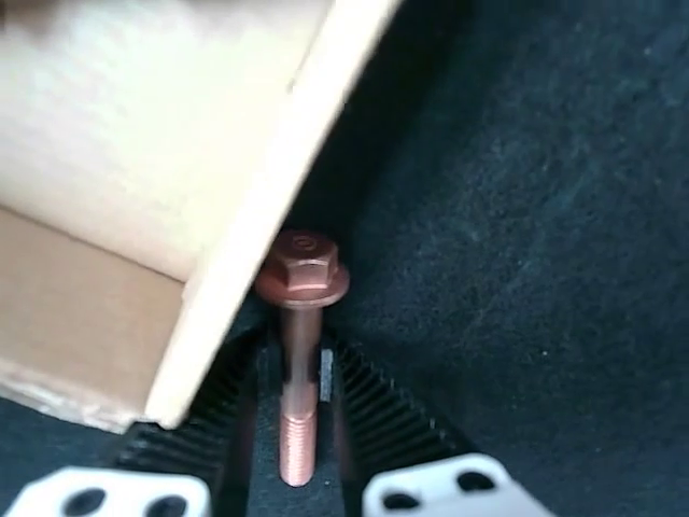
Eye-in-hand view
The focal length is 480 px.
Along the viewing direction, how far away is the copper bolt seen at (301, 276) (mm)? 103 millimetres
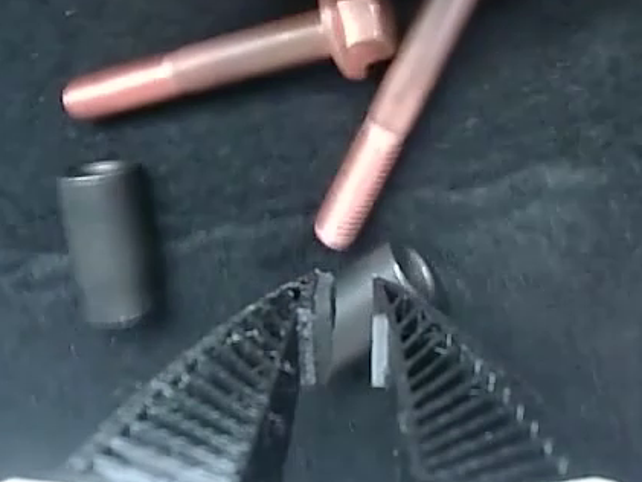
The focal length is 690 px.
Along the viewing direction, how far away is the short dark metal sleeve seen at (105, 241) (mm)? 160 millimetres
